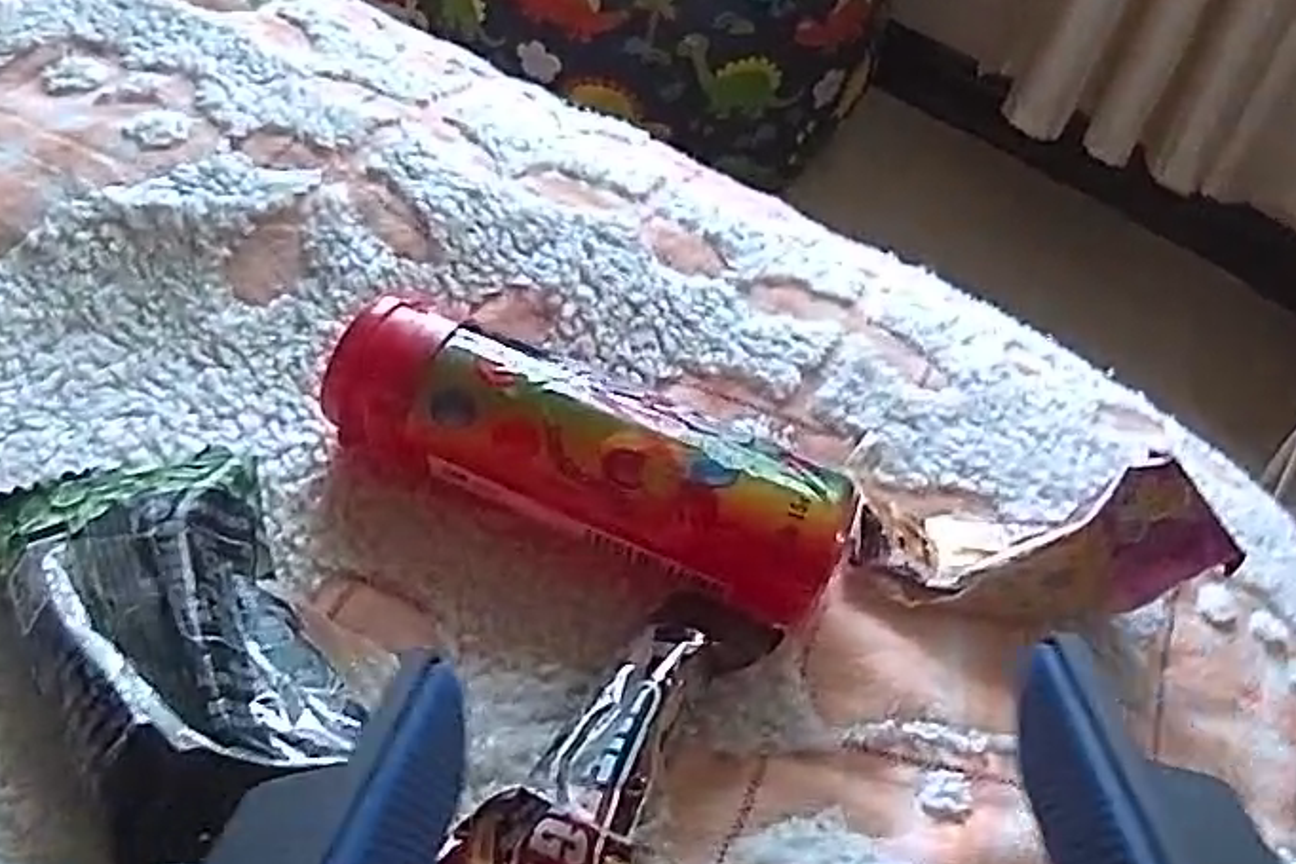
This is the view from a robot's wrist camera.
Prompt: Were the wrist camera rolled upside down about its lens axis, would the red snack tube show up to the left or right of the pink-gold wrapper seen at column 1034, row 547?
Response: right

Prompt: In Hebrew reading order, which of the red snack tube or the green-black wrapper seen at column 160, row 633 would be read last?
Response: the green-black wrapper

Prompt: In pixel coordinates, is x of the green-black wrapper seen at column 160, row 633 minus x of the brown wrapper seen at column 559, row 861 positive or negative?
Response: negative

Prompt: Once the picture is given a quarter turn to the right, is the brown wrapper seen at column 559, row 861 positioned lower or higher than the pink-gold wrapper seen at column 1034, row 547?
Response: higher

